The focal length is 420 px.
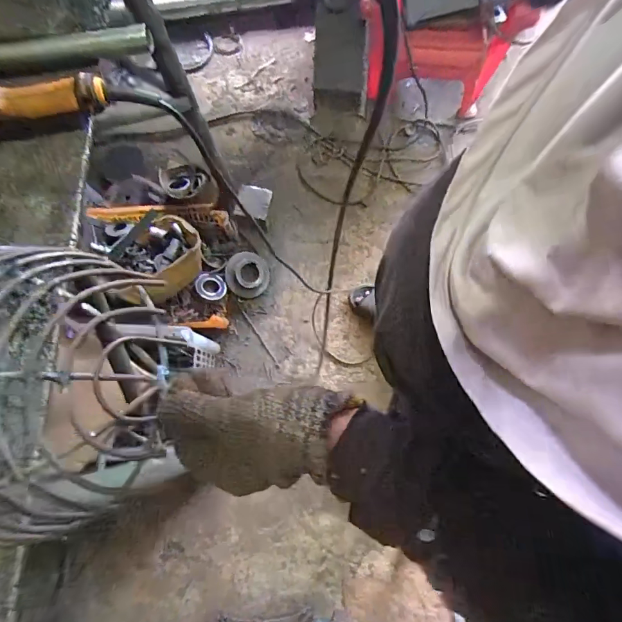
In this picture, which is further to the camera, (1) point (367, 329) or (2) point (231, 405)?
(1) point (367, 329)

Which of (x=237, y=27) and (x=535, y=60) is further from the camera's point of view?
(x=237, y=27)

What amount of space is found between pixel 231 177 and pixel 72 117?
36.90 inches

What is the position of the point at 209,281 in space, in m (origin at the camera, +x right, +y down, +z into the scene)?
(-0.297, -0.088, 1.228)

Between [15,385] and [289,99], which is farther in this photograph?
[289,99]

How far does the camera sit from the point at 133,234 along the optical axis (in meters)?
1.168

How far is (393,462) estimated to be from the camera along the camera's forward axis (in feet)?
0.921

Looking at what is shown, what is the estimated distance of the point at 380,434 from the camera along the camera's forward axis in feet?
0.971

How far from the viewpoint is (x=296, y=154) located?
139.0cm

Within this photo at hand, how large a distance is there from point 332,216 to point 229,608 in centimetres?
118.4

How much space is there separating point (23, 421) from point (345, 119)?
1.357m

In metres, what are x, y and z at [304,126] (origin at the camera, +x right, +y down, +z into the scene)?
(-0.021, -0.631, 1.433)

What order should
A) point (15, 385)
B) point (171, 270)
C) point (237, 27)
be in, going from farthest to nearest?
point (237, 27)
point (171, 270)
point (15, 385)

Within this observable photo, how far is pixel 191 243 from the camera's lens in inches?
44.72

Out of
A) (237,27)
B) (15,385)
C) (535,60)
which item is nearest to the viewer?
(535,60)

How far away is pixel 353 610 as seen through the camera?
3.690ft

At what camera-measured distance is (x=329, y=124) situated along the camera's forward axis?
1412mm

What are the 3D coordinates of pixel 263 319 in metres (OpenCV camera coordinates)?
(-0.145, 0.027, 1.280)

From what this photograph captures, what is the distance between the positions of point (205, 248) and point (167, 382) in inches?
38.82

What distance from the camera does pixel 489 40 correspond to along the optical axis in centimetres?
123.8

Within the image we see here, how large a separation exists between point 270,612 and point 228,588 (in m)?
0.133

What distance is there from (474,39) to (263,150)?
0.704m

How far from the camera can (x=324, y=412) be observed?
28.3cm
